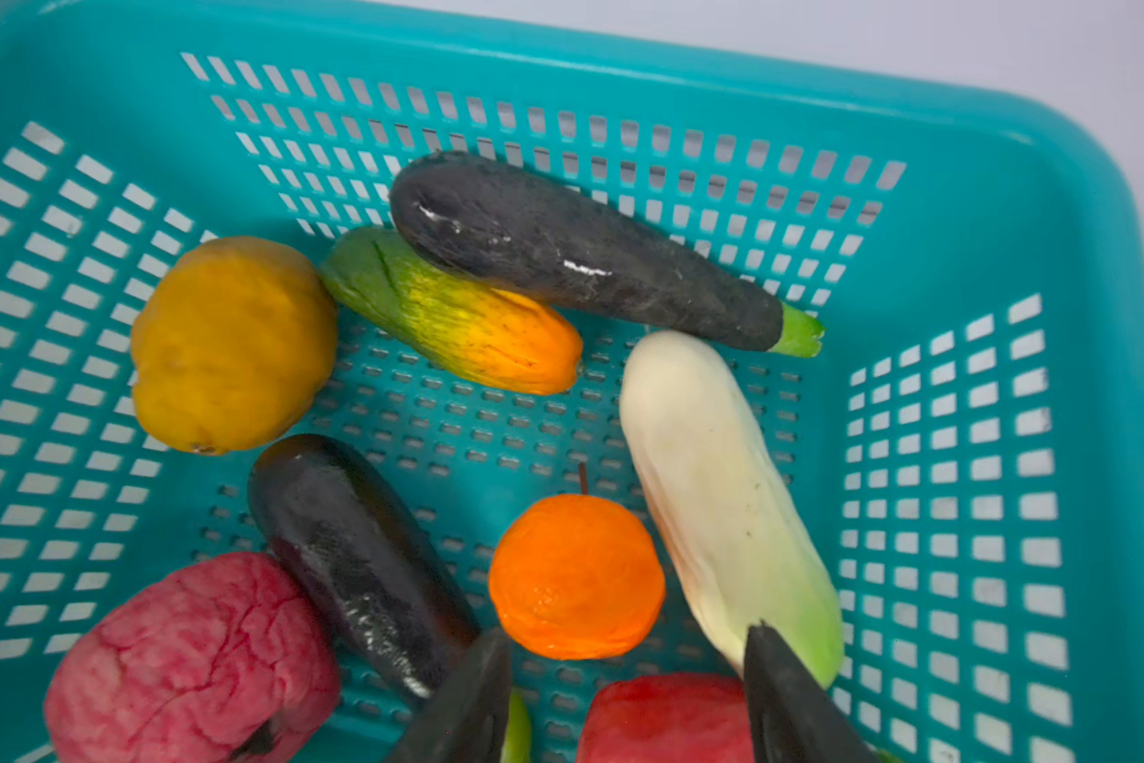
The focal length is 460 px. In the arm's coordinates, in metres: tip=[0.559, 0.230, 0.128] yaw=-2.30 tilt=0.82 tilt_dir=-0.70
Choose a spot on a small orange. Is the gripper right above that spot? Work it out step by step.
Small orange: at (578, 581)
Going straight down, the gripper lands at: (622, 622)
Offset right in the picture ≈ -0.014 m
Offset up in the picture ≈ 0.011 m
Picture right, in the arm's axes = (cos(yaw), sin(yaw)) = (cos(-2.30), sin(-2.30)) = (-0.666, -0.746)
Picture up, in the arm's axes = (-sin(yaw), cos(yaw)) = (0.746, -0.666)
Move = offset right · picture right + offset up · picture up = -0.014 · (-0.666, -0.746) + 0.011 · (0.746, -0.666) = (0.018, 0.003) m
Goal = tip + move = (0.559, 0.230) + (0.018, 0.003) = (0.577, 0.233) m
Length of the move = √(0.018² + 0.003²) = 0.018 m
Lined up (within 0.02 m)? 0.018 < 0.02, so yes
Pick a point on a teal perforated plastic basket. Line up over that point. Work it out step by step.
Teal perforated plastic basket: at (974, 434)
Going straight down, the gripper lands at: (622, 622)
Offset right in the picture ≈ 0.109 m
Offset up in the picture ≈ 0.051 m
Picture right, in the arm's axes = (cos(yaw), sin(yaw)) = (cos(-2.30), sin(-2.30)) = (-0.666, -0.746)
Picture up, in the arm's axes = (-sin(yaw), cos(yaw)) = (0.746, -0.666)
Move = offset right · picture right + offset up · picture up = 0.109 · (-0.666, -0.746) + 0.051 · (0.746, -0.666) = (-0.035, -0.115) m
Goal = tip + move = (0.559, 0.230) + (-0.035, -0.115) = (0.524, 0.115) m
Length of the move = √((-0.035)² + (-0.115)²) = 0.120 m
Lined up before moving (within 0.02 m)? 0.120 ≥ 0.02, so no
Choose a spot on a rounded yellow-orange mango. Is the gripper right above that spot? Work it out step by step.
Rounded yellow-orange mango: at (235, 325)
Going straight down, the gripper lands at: (622, 622)
Offset right in the picture ≈ -0.143 m
Offset up in the picture ≈ 0.094 m
Picture right, in the arm's axes = (cos(yaw), sin(yaw)) = (cos(-2.30), sin(-2.30)) = (-0.666, -0.746)
Picture up, in the arm's axes = (-sin(yaw), cos(yaw)) = (0.746, -0.666)
Move = offset right · picture right + offset up · picture up = -0.143 · (-0.666, -0.746) + 0.094 · (0.746, -0.666) = (0.165, 0.044) m
Goal = tip + move = (0.559, 0.230) + (0.165, 0.044) = (0.724, 0.274) m
Length of the move = √(0.165² + 0.044²) = 0.171 m
Lined up (within 0.02 m)? 0.171 ≥ 0.02, so no
